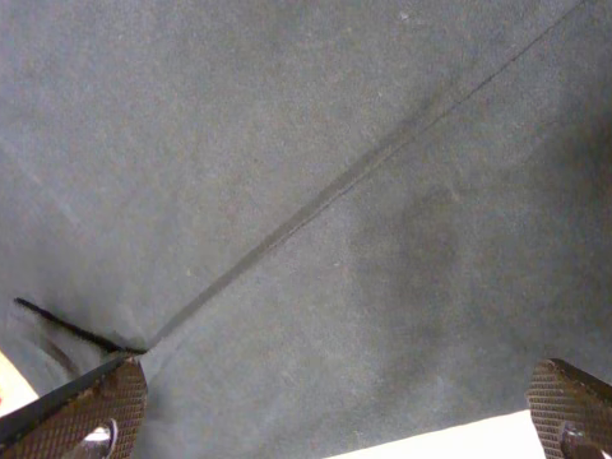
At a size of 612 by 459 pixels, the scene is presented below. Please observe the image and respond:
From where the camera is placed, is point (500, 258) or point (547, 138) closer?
point (547, 138)

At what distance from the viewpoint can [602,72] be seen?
117 mm

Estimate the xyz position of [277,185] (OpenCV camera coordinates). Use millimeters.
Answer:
(-13, -21, 197)

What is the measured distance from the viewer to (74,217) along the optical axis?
0.996 feet

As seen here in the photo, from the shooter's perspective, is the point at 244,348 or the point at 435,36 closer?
the point at 435,36

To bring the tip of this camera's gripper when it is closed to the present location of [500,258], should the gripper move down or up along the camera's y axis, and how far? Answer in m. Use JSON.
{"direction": "up", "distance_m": 0.024}

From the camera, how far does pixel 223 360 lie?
10.34 inches

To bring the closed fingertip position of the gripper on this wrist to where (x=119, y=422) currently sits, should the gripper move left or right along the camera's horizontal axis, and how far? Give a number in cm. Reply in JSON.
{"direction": "left", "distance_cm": 4.5}

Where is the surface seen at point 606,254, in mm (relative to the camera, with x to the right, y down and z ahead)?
(101, 8, 131)

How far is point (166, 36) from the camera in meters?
0.205

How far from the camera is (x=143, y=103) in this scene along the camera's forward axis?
0.751 feet

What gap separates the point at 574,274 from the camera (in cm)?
13.8

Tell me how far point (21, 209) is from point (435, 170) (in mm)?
333

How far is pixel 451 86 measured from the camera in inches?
5.56

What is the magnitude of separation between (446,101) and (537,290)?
77 millimetres

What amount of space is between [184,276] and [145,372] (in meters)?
0.111

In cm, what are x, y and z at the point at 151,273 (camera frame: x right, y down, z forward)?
(-9.9, 2.8, 27.5)

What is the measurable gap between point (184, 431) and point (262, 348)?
5.20 inches

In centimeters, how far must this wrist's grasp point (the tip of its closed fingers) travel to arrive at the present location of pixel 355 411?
13.7

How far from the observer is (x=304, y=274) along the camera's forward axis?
0.205m

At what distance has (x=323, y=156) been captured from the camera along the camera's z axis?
0.586ft

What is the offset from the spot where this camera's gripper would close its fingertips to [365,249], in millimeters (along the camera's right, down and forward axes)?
(19, -26, 87)

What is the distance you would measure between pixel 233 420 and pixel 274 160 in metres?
0.183

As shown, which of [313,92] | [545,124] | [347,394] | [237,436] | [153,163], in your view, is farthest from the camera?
[237,436]

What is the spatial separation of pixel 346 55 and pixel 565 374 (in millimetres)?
131

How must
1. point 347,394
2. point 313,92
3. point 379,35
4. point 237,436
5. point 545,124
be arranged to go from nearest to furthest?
point 545,124, point 379,35, point 313,92, point 347,394, point 237,436

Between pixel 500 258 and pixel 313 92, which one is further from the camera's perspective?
pixel 313 92
